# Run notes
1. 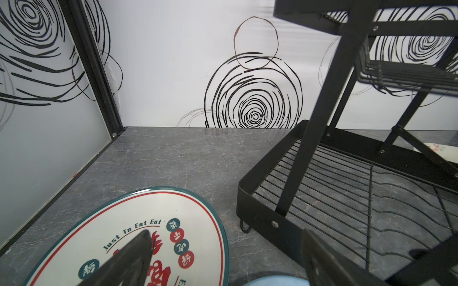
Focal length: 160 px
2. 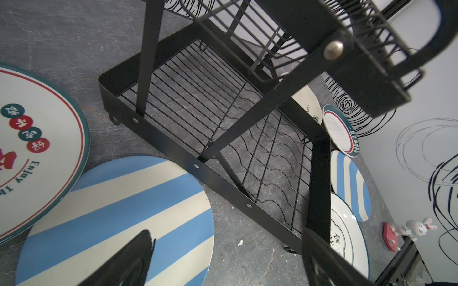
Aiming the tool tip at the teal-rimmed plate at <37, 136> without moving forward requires 9.0 in left and 0.4 in up.
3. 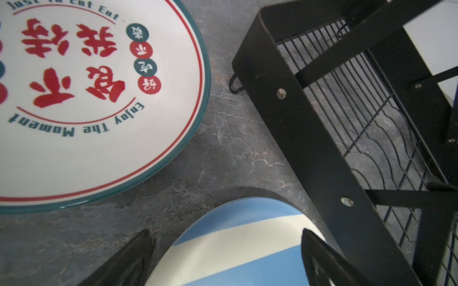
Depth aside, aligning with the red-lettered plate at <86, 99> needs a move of 4.1 in left and 2.5 in up.
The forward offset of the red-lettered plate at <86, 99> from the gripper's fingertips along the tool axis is 2.5 in.
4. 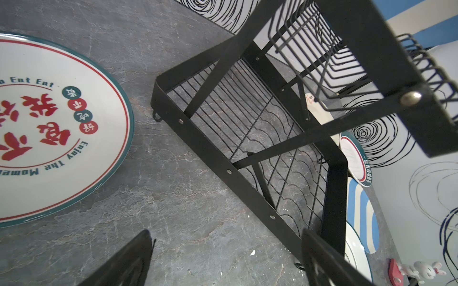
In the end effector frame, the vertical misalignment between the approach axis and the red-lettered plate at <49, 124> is 1.0 in up.
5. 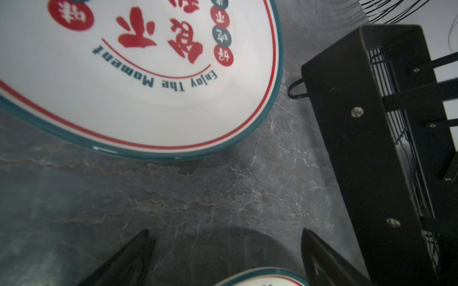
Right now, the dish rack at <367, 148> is 5.3 in from the gripper tips.
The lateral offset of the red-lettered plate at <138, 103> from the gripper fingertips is 2.0 in left.
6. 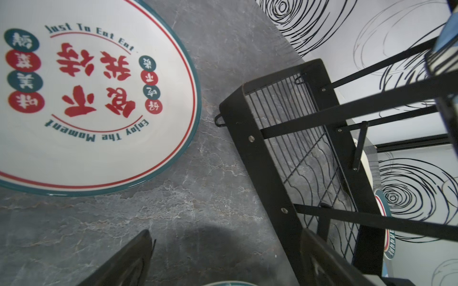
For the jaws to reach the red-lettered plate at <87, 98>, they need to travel 5.1 in left, 2.2 in up and 3.7 in forward.
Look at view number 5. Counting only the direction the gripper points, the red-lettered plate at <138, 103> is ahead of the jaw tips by 1.4 in.
